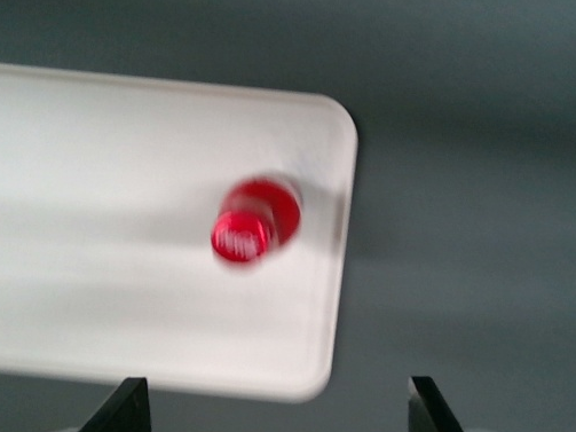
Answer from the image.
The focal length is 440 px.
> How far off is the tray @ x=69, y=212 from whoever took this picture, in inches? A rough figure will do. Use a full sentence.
In this image, the depth of the tray @ x=69, y=212 is roughly 15 inches.
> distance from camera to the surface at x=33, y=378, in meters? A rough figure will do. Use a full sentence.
The camera is separated from the surface at x=33, y=378 by 0.42 meters.
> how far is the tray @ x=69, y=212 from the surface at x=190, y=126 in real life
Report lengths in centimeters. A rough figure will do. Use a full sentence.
Going straight from the surface at x=190, y=126 to the tray @ x=69, y=212 covers 13 centimeters.
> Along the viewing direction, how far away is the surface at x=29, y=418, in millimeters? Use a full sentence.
From where the picture was taken, the surface at x=29, y=418 is about 421 millimeters away.
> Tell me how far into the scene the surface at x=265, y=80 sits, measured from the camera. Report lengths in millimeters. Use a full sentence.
The range from the camera to the surface at x=265, y=80 is 374 millimeters.
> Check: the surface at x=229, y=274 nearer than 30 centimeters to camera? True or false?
False
